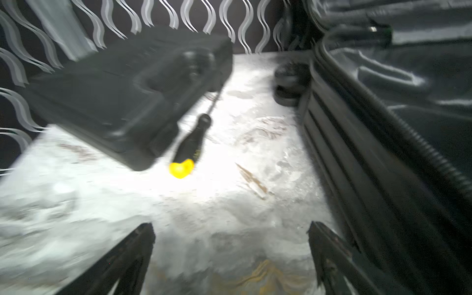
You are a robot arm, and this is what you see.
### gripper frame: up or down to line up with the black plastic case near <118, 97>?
up

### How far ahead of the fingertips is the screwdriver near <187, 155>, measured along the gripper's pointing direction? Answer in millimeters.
92 mm

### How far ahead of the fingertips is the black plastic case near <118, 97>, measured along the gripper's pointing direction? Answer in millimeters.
112 mm

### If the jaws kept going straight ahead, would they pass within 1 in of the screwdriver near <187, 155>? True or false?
false

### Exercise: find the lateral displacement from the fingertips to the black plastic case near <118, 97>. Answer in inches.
left 4.7 in

